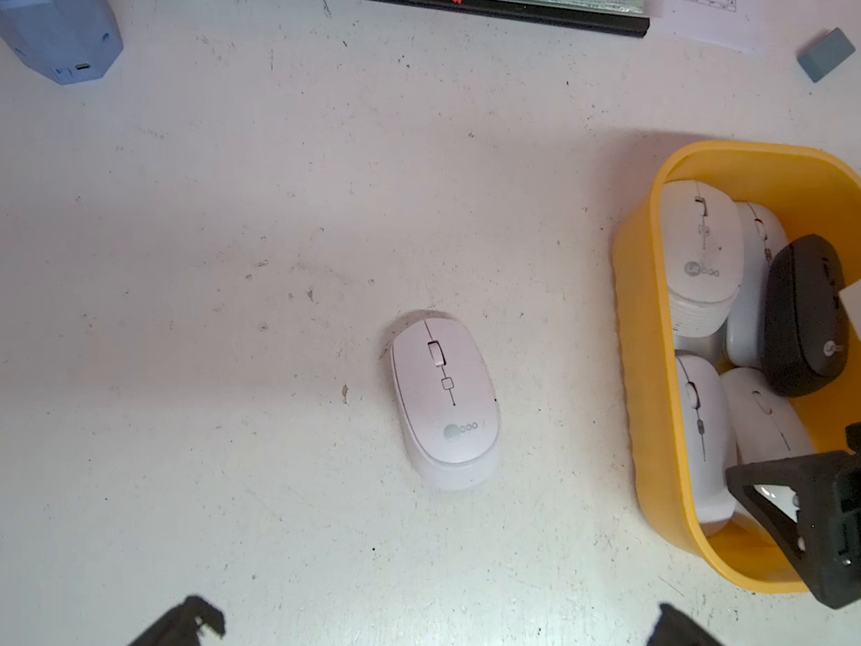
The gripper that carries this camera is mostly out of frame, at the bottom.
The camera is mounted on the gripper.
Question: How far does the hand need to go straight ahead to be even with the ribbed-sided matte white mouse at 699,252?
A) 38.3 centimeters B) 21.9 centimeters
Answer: B

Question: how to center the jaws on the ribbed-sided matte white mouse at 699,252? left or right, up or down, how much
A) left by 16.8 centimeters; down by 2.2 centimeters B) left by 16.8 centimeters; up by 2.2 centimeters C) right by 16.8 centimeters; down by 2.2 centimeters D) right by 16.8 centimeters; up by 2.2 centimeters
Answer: D

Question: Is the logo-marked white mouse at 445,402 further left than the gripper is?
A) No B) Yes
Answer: A

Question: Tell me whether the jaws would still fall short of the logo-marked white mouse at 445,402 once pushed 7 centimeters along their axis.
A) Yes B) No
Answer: A

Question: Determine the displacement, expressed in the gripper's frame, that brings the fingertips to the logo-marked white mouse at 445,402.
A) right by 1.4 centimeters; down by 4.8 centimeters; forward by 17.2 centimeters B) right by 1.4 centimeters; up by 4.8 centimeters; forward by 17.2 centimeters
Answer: A

